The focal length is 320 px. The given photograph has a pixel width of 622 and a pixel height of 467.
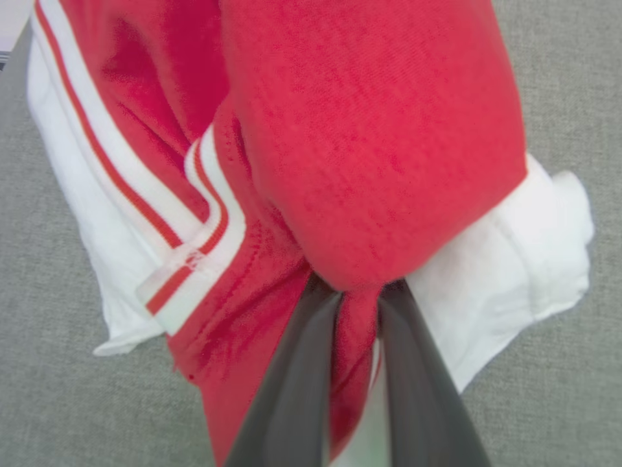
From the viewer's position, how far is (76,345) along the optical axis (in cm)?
13.0

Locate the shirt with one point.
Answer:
[370,130]

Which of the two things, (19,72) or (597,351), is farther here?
(19,72)

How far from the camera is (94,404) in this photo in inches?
4.87

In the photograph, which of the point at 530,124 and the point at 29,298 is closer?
the point at 530,124

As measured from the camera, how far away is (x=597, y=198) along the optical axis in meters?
0.107

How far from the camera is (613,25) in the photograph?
0.397ft

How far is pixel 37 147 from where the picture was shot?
155 millimetres

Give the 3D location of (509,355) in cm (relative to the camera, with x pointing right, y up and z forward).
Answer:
(6.8, -4.2, 10.3)

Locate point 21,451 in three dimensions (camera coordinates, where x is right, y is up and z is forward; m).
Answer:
(-0.111, -0.084, 0.127)

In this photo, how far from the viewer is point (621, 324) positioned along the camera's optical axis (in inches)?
3.89

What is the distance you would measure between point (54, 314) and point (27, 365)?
0.073ft

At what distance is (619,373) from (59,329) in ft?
0.685

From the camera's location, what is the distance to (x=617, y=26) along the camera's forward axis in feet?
0.395

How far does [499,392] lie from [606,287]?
0.179ft

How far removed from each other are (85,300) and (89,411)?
0.135ft

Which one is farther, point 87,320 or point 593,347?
point 87,320

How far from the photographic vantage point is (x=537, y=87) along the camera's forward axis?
119 millimetres
